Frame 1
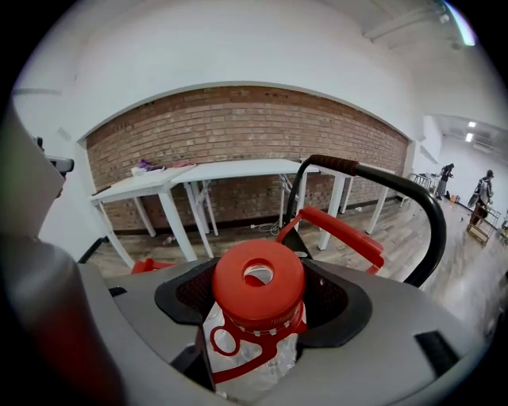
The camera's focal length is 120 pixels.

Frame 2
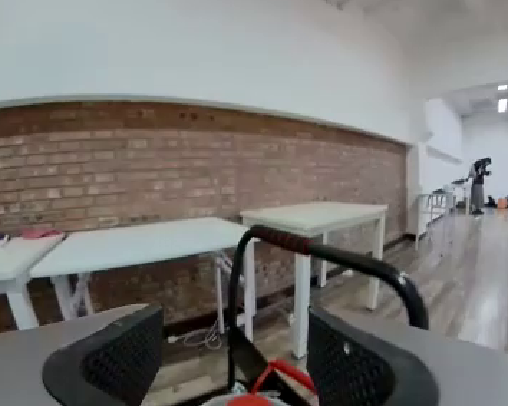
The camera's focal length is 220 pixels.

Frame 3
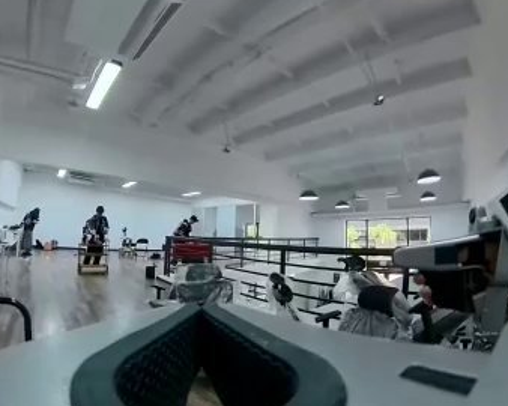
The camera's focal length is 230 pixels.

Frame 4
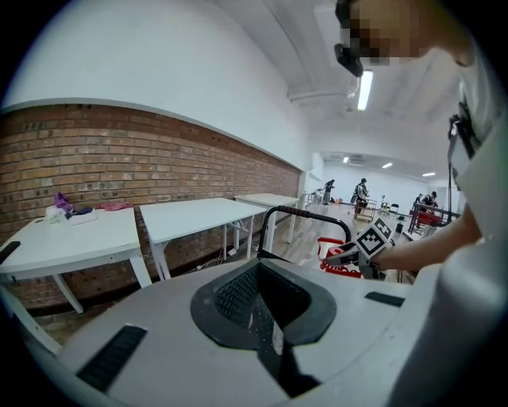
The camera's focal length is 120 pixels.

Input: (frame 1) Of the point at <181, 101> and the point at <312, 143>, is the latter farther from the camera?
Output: Yes.
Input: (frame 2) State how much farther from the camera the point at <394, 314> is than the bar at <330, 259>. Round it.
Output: 38 inches.
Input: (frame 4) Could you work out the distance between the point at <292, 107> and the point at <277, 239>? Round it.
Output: 108 inches.
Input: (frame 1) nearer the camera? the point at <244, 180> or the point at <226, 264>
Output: The point at <226, 264>.
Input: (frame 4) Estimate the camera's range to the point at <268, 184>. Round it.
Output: 84 inches.
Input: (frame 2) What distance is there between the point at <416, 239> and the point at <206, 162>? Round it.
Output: 118 inches.
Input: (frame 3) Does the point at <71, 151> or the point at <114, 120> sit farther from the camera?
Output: The point at <114, 120>.
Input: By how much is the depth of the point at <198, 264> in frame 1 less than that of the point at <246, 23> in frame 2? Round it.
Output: 45 inches.
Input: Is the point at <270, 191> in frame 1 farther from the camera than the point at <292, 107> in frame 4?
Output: No.
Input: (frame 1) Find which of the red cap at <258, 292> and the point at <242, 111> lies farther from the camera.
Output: The point at <242, 111>.
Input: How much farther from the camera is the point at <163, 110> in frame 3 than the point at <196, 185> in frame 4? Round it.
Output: 102 inches.
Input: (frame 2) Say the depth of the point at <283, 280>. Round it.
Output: 66 inches.
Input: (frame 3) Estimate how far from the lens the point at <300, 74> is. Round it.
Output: 136 inches.
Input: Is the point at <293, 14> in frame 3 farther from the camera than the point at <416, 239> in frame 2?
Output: No.
